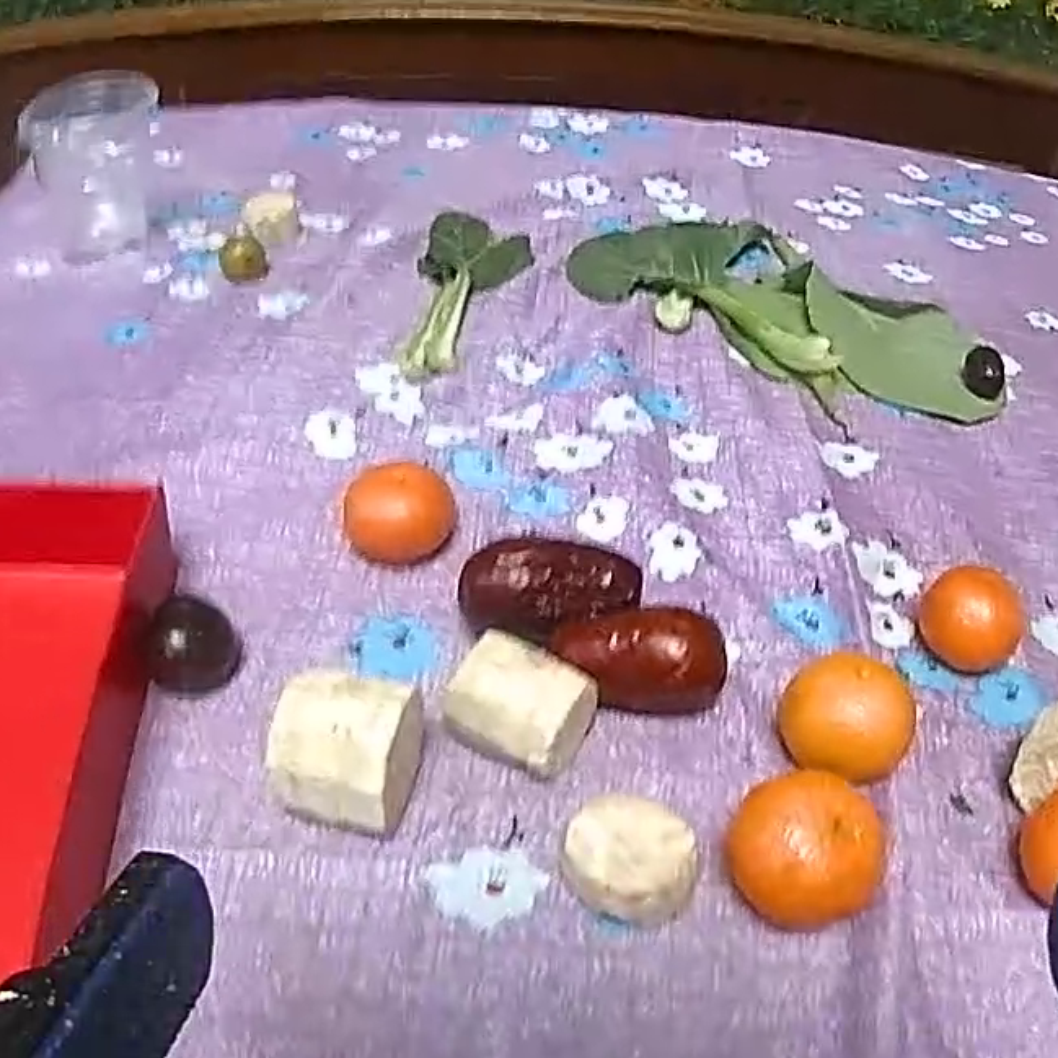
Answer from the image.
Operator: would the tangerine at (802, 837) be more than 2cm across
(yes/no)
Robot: Yes
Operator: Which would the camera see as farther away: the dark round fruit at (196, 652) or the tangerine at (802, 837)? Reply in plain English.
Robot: Of the pair the dark round fruit at (196, 652) and the tangerine at (802, 837), the one farther out is the dark round fruit.
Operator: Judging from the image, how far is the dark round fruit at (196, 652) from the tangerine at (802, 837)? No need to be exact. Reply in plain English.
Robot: A straight line from the dark round fruit at (196, 652) to the tangerine at (802, 837) would be 16cm long.
